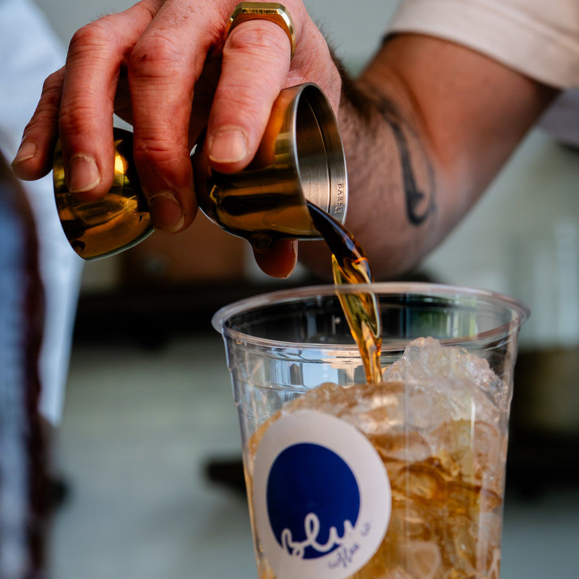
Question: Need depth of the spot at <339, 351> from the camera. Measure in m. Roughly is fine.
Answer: 0.27m

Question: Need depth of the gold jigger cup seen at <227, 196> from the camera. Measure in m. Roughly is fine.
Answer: 0.29m

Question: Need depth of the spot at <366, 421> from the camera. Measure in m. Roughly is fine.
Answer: 0.25m

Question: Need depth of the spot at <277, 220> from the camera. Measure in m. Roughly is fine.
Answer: 0.28m

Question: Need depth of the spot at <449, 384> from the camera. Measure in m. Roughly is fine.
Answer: 0.26m

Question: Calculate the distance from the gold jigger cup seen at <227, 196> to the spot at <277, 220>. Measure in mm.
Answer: 18mm

